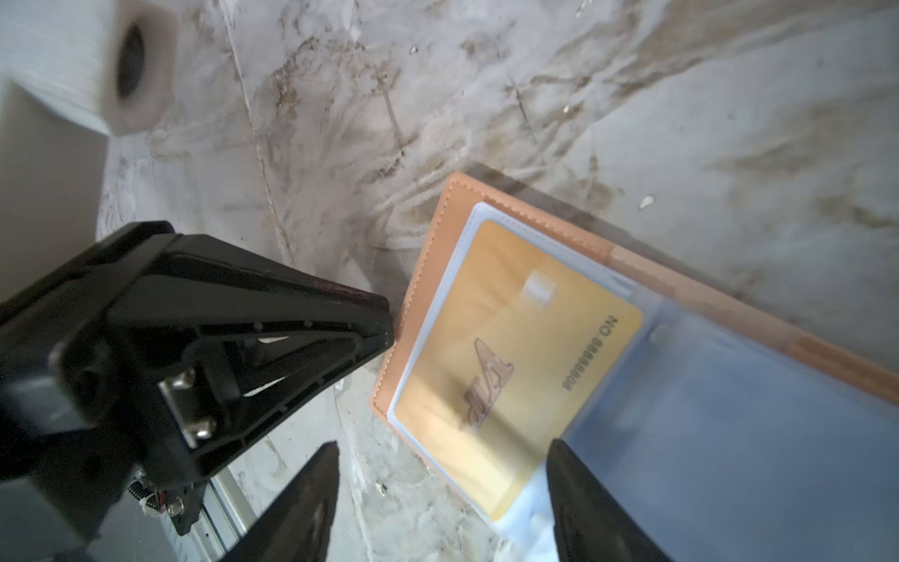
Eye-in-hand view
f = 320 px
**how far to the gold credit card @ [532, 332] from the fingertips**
Estimated at 4.4 centimetres.

